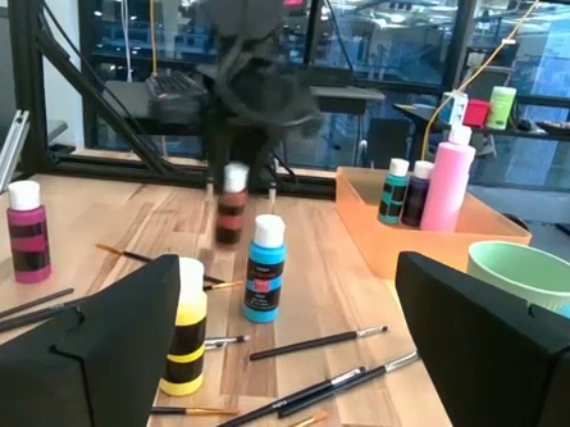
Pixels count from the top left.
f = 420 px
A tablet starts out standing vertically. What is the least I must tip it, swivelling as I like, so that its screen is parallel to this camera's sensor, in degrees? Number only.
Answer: 22
